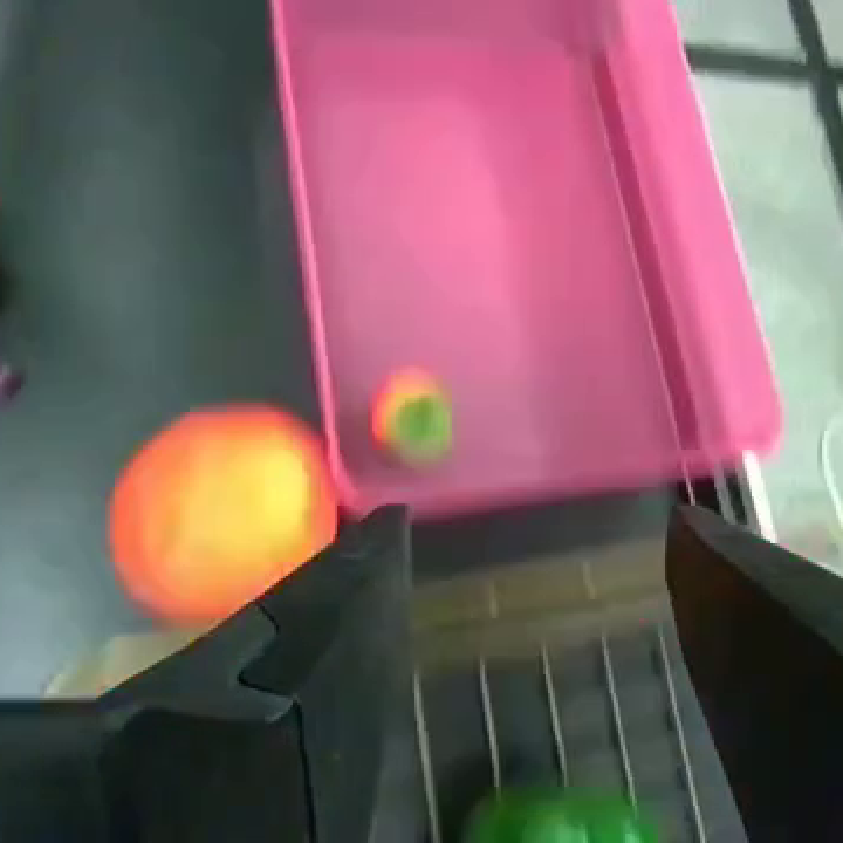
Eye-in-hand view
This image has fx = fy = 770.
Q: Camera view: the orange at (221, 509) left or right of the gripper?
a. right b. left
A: b
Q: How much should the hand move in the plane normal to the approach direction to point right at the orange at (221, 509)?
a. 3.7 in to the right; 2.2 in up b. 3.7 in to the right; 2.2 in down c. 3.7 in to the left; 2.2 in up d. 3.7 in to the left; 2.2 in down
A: d
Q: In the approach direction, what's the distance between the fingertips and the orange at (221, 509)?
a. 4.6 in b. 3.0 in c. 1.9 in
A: a
